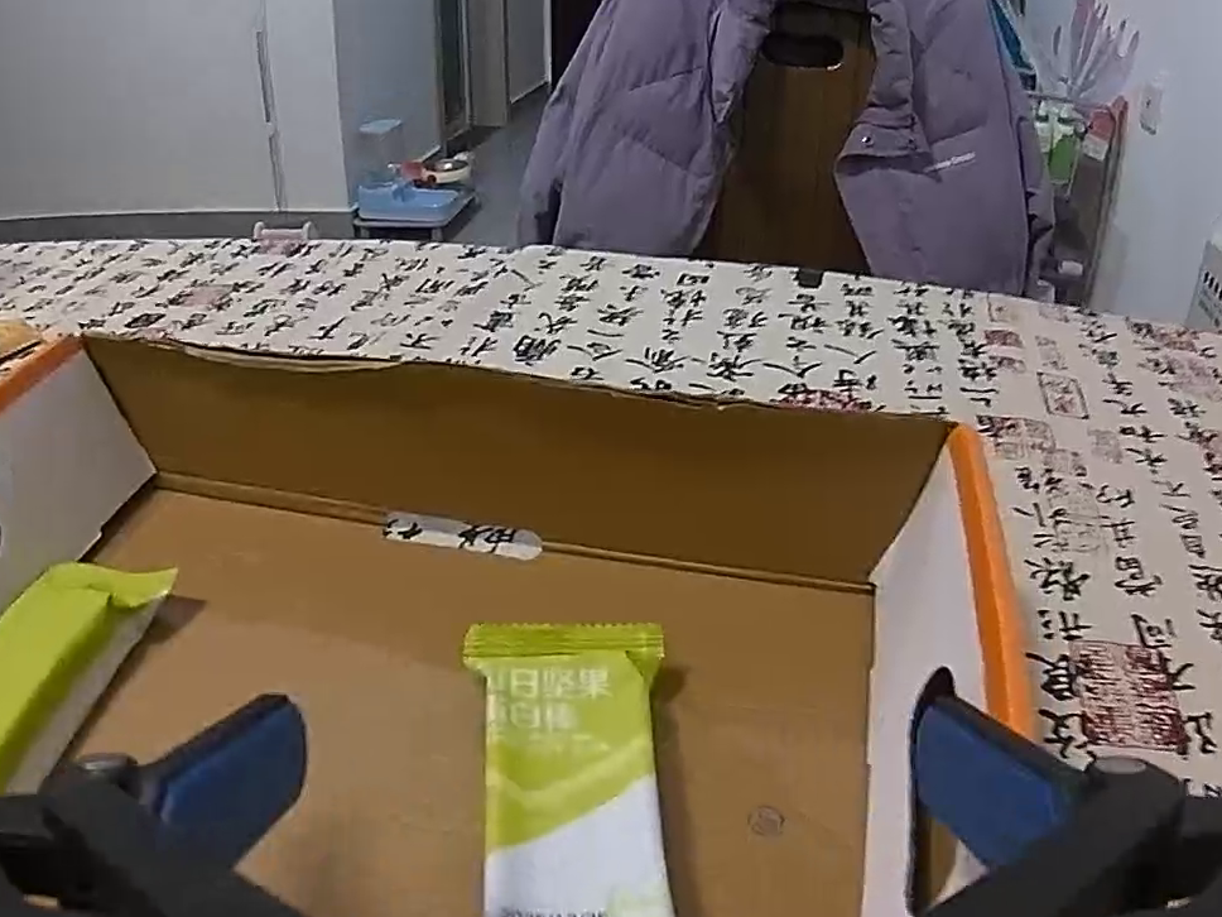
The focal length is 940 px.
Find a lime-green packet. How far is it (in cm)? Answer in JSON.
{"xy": [573, 806], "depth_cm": 21.2}
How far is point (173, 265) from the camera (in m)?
0.575
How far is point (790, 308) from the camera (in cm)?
50.3
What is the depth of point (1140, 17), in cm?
146.6
